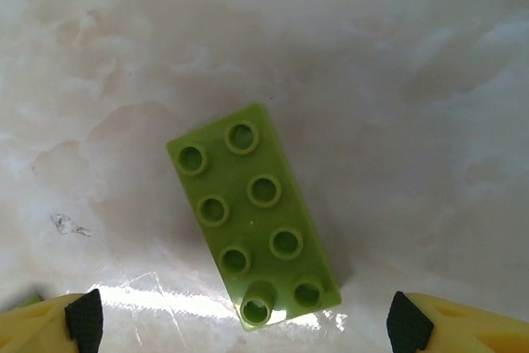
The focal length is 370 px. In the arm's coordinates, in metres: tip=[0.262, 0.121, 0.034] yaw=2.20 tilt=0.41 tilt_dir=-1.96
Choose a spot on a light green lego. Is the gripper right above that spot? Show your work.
Light green lego: pixel (255, 216)
Spot straight below the gripper: (254, 289)
Error right in the picture ≈ 0.001 m
Error up in the picture ≈ 0.022 m
Picture right, in the arm's axes = (cos(yaw), sin(yaw)) = (cos(2.20), sin(2.20)) = (-0.589, 0.808)
Picture up, in the arm's axes = (-sin(yaw), cos(yaw)) = (-0.808, -0.589)
Move = error right · picture right + error up · picture up = 0.001 · (-0.589, 0.808) + 0.022 · (-0.808, -0.589) = (-0.018, -0.012) m
Goal = tip + move = (0.262, 0.121) + (-0.018, -0.012) = (0.244, 0.109) m
Distance to move = √((-0.018)² + (-0.012)²) = 0.022 m
Lined up (within 0.02 m)? 0.022 ≥ 0.02, so no
